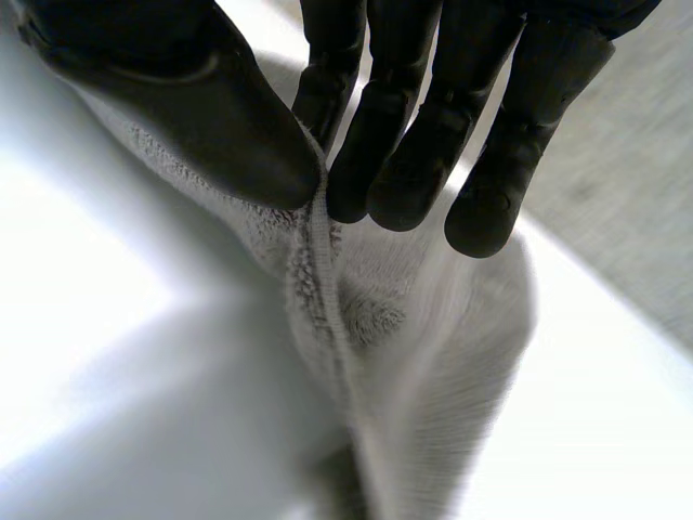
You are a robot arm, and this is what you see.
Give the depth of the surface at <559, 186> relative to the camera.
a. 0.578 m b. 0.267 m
a
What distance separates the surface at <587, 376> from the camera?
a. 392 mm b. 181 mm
a
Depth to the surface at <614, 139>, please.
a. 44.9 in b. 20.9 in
b
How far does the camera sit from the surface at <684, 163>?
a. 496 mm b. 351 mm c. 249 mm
a
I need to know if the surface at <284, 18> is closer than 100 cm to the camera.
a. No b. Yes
b
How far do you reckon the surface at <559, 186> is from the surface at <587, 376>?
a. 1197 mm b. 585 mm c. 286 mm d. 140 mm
c
